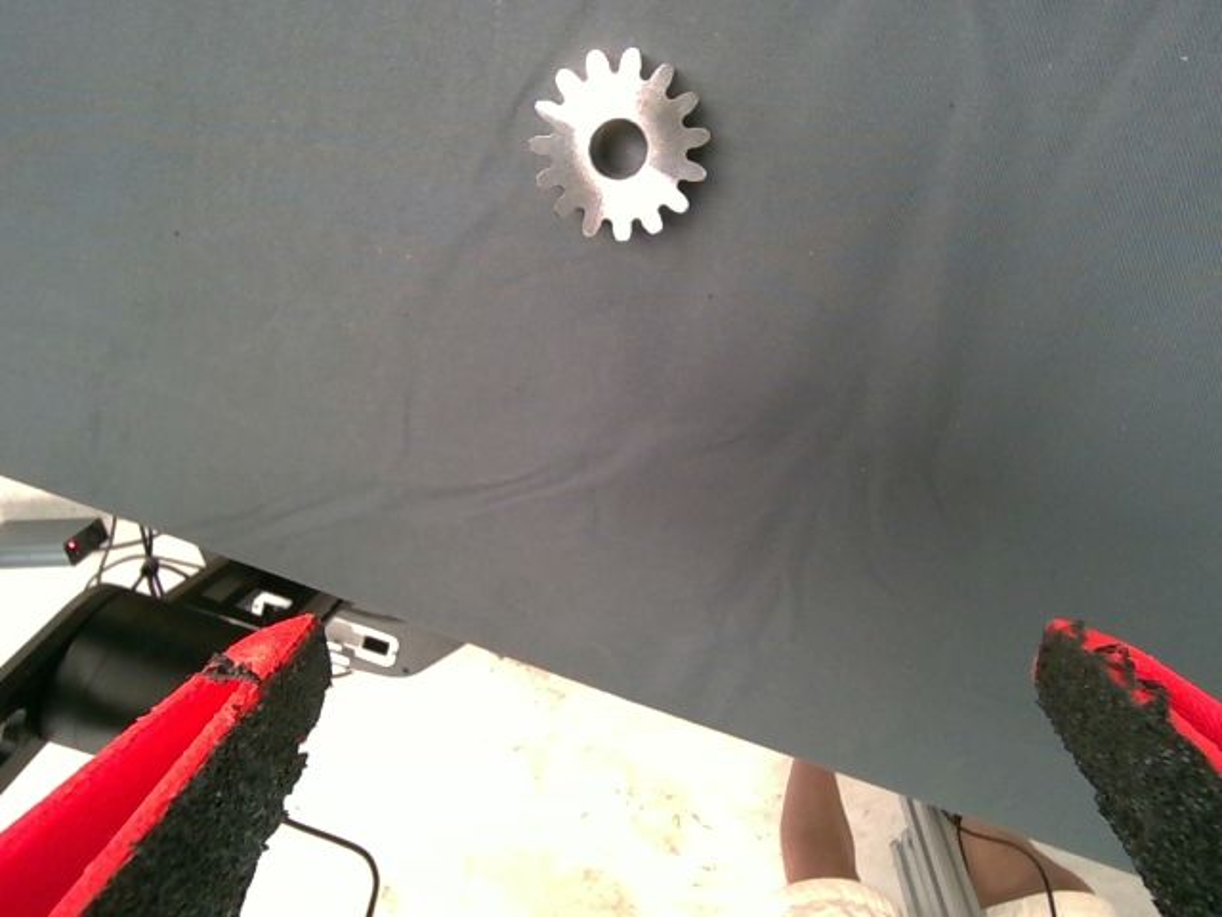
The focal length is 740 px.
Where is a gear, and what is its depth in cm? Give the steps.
Location: (600, 100)
Edges: (562, 72), (668, 207)
Size in the image = √((668 - 562)² + (207 - 72)²) = 172 px
Physical size ≈ 4.5 cm
Distance from the camera = focal length × physical size / size in the image = 740 × 4.5 / 172 = 19.4 cm
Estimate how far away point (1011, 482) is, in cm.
26.5
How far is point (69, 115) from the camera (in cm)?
23.8
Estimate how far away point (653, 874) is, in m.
1.794
